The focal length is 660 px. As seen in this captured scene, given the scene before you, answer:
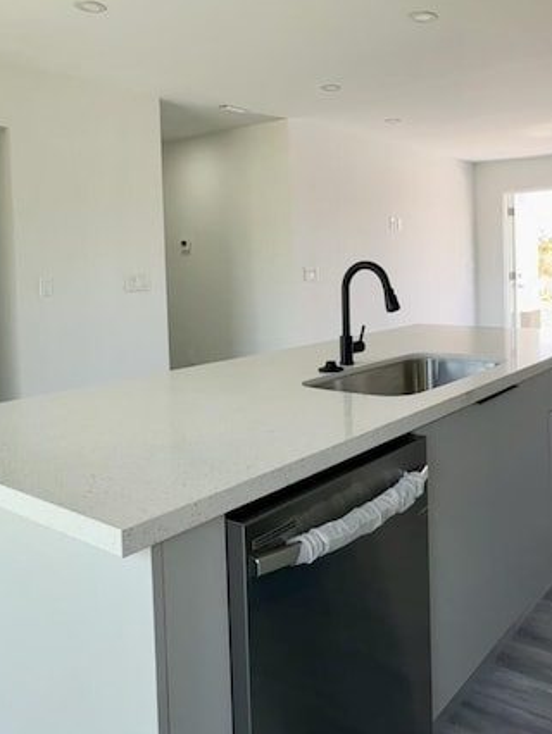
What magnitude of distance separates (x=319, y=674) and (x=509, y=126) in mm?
5501

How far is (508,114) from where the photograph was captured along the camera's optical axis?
511 cm

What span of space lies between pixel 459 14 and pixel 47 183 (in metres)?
2.57

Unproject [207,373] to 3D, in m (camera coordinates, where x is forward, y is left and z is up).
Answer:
(2.26, 0.21, -0.01)

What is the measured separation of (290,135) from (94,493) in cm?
481

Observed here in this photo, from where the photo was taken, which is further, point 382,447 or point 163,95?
point 163,95

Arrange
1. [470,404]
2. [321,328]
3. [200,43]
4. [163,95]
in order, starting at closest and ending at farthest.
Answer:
[470,404]
[200,43]
[163,95]
[321,328]

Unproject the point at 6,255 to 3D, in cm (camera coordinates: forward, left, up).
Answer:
(406, 154, 68)

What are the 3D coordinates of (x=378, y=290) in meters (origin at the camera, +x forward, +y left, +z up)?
(6.34, -1.03, 0.77)

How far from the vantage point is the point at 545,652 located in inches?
85.5

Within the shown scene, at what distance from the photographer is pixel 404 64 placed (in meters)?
3.82

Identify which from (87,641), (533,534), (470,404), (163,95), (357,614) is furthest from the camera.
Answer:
(163,95)

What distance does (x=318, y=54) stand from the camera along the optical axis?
3621mm

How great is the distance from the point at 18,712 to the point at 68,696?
0.18 metres

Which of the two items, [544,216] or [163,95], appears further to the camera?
[544,216]

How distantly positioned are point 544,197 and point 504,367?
6.87 m

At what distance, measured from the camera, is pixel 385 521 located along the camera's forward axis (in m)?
1.41

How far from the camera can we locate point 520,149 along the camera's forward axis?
675 cm

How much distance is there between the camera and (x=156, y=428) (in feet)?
5.00

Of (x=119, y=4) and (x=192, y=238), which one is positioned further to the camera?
(x=192, y=238)

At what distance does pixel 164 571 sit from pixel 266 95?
4.20 m

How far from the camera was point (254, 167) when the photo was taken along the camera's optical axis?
225 inches

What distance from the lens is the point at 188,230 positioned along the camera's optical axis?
256 inches
